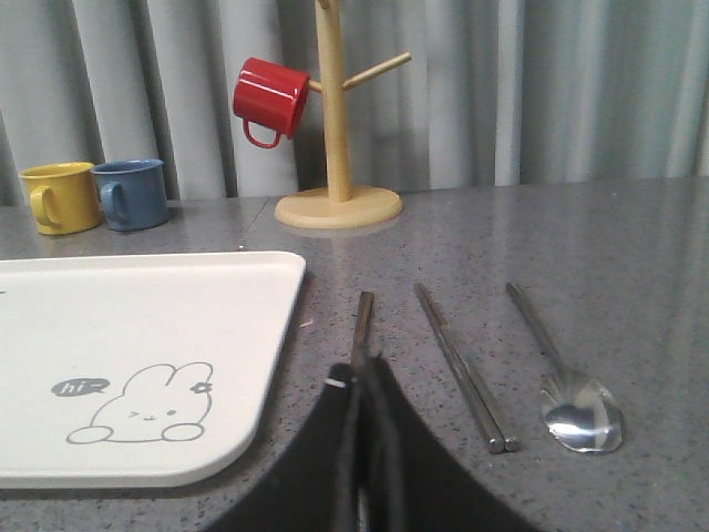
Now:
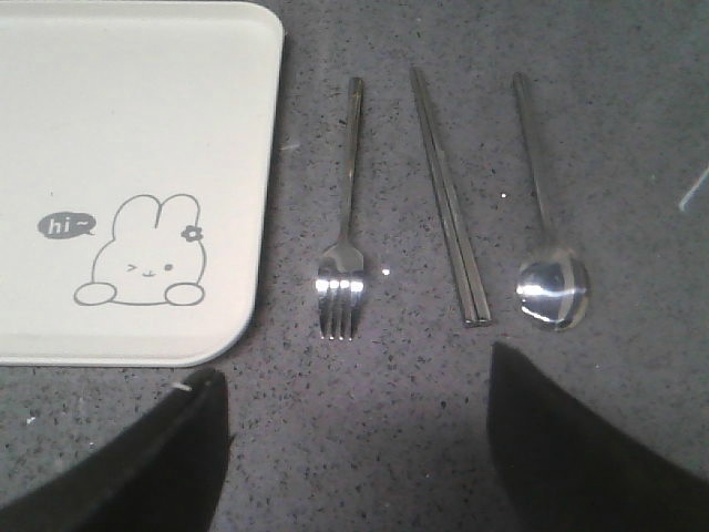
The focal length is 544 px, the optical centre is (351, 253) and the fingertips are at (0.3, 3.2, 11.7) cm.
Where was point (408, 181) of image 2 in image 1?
[417, 348]
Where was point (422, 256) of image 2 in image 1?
[436, 398]
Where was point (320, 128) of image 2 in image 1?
[334, 319]
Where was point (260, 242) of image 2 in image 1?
[267, 390]
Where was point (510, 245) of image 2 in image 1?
[528, 388]
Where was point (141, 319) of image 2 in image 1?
[132, 453]
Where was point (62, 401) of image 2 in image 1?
[18, 530]
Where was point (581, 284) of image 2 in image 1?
[612, 412]
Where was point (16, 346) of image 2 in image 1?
out of view
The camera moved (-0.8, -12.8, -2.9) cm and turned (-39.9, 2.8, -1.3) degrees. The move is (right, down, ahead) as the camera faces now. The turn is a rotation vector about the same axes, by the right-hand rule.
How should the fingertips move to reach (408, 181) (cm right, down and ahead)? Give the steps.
In image 1: (417, 348)
Lens distortion: small
Without the rotation = (417, 348) rotated by (39.9, -2.8, 1.3) degrees = (399, -59)
Disparity in y = -59 - 181 = -240 px
Pixels from centre = -59 - 253 = -312 px
Depth = (focal length × move down - pixels from centre × move ahead) / disparity = (544 × (-12.8) - (-312) × (-2.9)) / (-240) = (-6963.2 - 904.8) / (-240) = -7868 / (-240) = 32.8 cm
Right of the camera = (x - centre x) × depth / focal length = (408 - 351) × 32.8 / 544 = 3.4 cm
Down from the camera = (y - centre y) × depth / focal length = (181 - 253) × 32.8 / 544 = -4.3 cm
Offset = (right, down, depth) - fingertips = (3.4, -4.3, 32.8) - (0.3, 3.2, 11.7) = (3.1, -7.5, 21.1) cm
If I closed now, would that point be between the fingertips? no
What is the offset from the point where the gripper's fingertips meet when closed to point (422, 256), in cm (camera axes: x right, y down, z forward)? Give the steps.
In image 1: (436, 398)
Lens distortion: small
Without the rotation = (436, 398) rotated by (39.9, -2.8, 1.3) degrees = (414, 2)
Disparity in y = 2 - 256 = -254 px
Pixels from centre = 2 - 253 = -251 px
Depth = (focal length × move down - pixels from centre × move ahead) / disparity = (544 × (-12.8) - (-251) × (-2.9)) / (-254) = (-6963.2 - 727.9) / (-254) = -7691.1 / (-254) = 30.3 cm
Right of the camera = (x - centre x) × depth / focal length = (422 - 351) × 30.3 / 544 = 4.0 cm
Down from the camera = (y - centre y) × depth / focal length = (256 - 253) × 30.3 / 544 = 0.2 cm
Offset = (right, down, depth) - fingertips = (4.0, 0.2, 30.3) - (0.3, 3.2, 11.7) = (3.7, -3.0, 18.6) cm
If I closed now, would that point be between the fingertips? no
